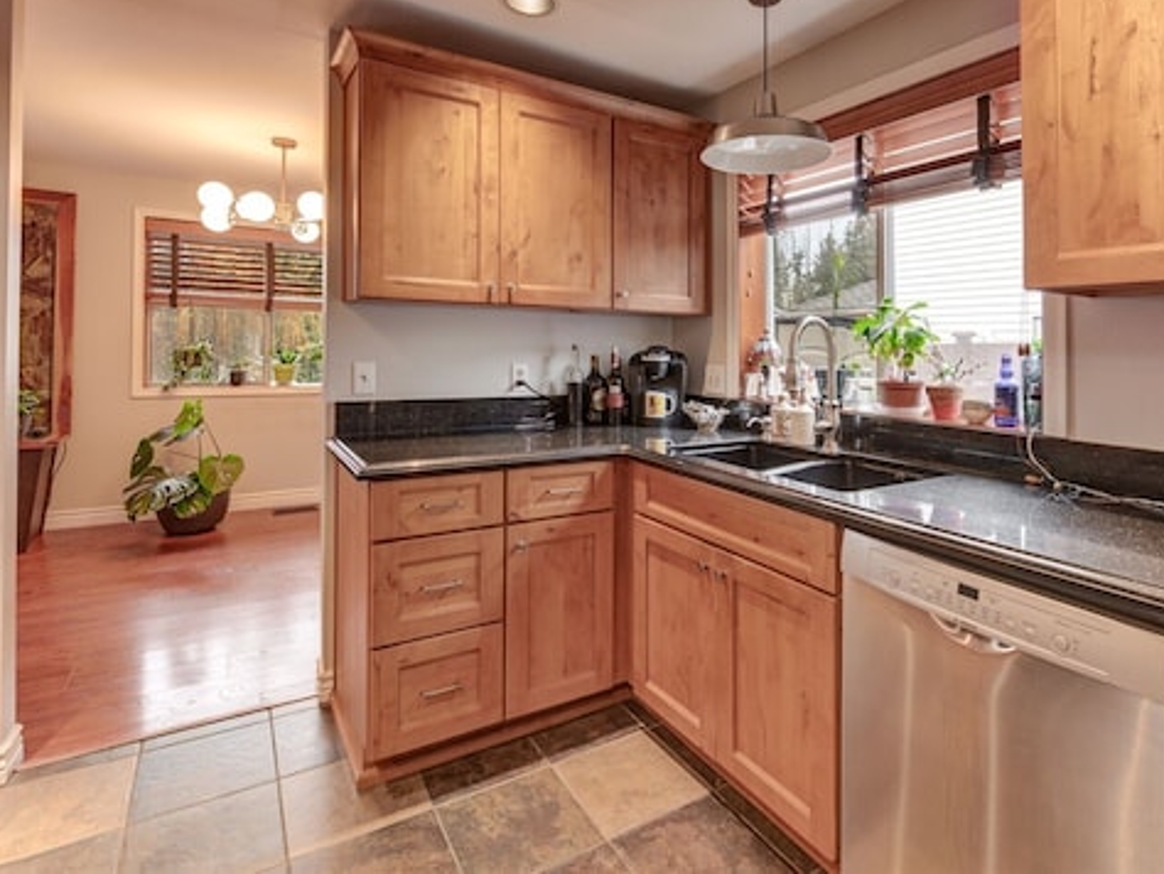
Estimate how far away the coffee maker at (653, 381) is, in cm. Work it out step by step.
Opposite edges: (657, 345), (657, 426)
True span ≈ 34.7 cm
Apparent span = 426 − 345 = 81 px
Focal length ≈ 660 px
Depth = focal length × true span ÷ apparent span = 660 × 34.7 ÷ 81 = 282.7 cm
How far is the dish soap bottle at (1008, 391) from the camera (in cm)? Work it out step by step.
Opposite edges: (1007, 353), (1007, 428)
True span ≈ 22.1 cm
Apparent span = 428 − 353 = 75 px
Depth = focal length × true span ÷ apparent span = 660 × 22.1 ÷ 75 = 194.5 cm
